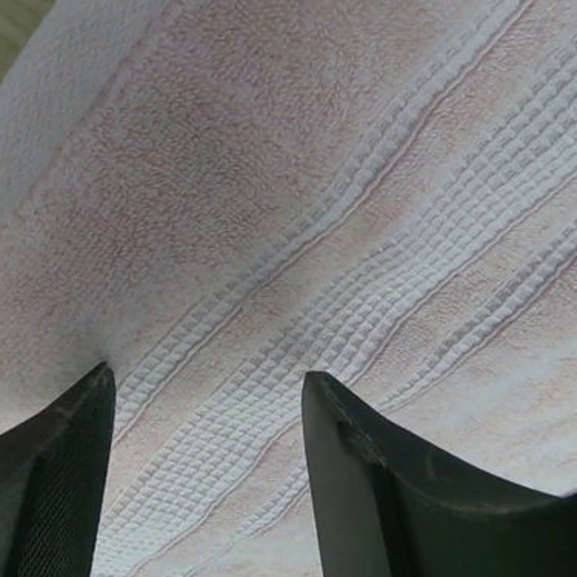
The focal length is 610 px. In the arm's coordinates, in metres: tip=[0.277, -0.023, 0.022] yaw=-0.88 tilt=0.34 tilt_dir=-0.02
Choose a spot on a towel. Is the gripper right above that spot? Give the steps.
Towel: at (400, 165)
Going straight down, the gripper lands at: (202, 351)
Offset right in the picture ≈ 0.045 m
Offset up in the picture ≈ 0.048 m
Picture right, in the arm's axes = (cos(yaw), sin(yaw)) = (cos(-0.88), sin(-0.88)) = (0.637, -0.771)
Picture up, in the arm's axes = (-sin(yaw), cos(yaw)) = (0.771, 0.637)
Move = offset right × picture right + offset up × picture up = 0.045 × (0.637, -0.771) + 0.048 × (0.771, 0.637) = (0.066, -0.004) m
Target = tip + move = (0.277, -0.023) + (0.066, -0.004) = (0.343, -0.027) m
Length of the move = √(0.066² + (-0.004)²) = 0.066 m
Lined up (within 0.02 m)? 0.066 ≥ 0.02, so no
